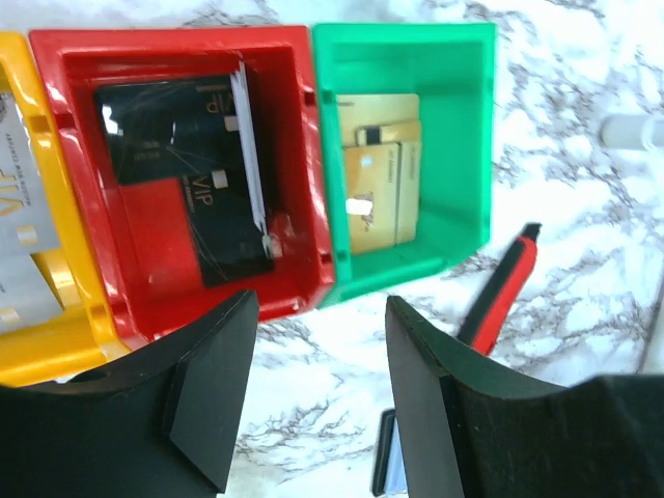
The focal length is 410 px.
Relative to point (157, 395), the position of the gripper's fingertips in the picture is higher.
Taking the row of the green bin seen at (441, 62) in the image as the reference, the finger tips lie below it.
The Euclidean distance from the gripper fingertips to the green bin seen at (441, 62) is 21.2 cm.
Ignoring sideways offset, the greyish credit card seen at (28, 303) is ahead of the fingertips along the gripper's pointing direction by 5.3 cm.
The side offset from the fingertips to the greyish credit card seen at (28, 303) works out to 18.1 cm left.
